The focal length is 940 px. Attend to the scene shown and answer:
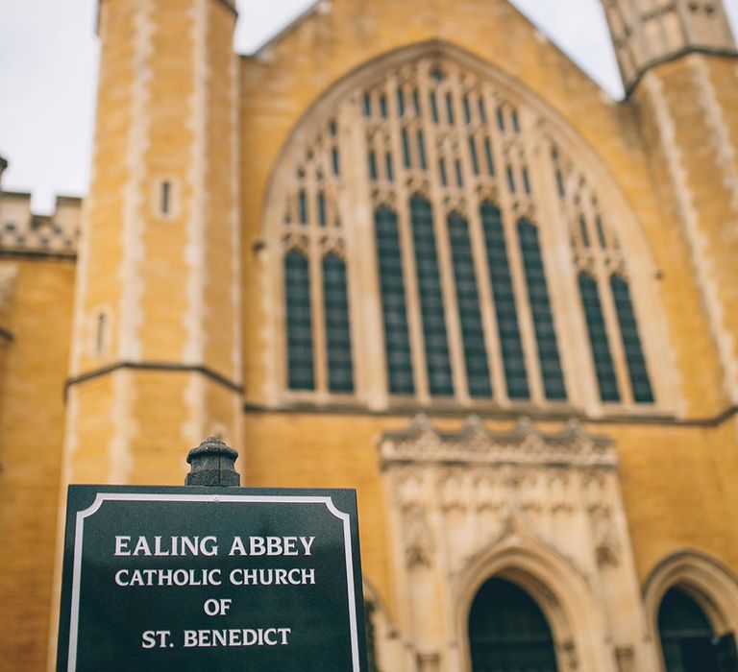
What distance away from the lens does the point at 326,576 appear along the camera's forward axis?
2820 mm

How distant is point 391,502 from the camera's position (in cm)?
1198

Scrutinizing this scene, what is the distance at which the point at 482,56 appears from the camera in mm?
16625

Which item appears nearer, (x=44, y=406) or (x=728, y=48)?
(x=44, y=406)

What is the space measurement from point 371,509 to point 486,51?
29.1 feet

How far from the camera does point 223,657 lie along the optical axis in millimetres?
2631

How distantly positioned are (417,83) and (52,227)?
6696 millimetres

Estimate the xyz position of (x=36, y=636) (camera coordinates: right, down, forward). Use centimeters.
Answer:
(-387, 349, 1092)

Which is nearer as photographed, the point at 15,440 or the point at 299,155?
the point at 15,440

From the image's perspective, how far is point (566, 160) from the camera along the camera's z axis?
642 inches

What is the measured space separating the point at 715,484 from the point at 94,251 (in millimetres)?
9365

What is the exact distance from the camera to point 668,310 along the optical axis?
15.1 metres

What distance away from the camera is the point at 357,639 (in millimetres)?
2730

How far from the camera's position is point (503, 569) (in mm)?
12234

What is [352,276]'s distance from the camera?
14.1m

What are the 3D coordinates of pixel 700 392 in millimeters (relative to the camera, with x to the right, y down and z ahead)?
(5053, 858, 14352)

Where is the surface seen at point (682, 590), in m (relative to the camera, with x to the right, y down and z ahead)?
(4.43, 3.61, 13.29)

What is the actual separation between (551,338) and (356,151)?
14.2 feet

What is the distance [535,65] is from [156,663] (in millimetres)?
15800

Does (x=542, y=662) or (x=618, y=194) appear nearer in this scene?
(x=542, y=662)

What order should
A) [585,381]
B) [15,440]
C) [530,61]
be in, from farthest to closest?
[530,61] → [585,381] → [15,440]

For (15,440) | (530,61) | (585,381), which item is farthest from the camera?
(530,61)

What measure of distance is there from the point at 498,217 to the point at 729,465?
208 inches
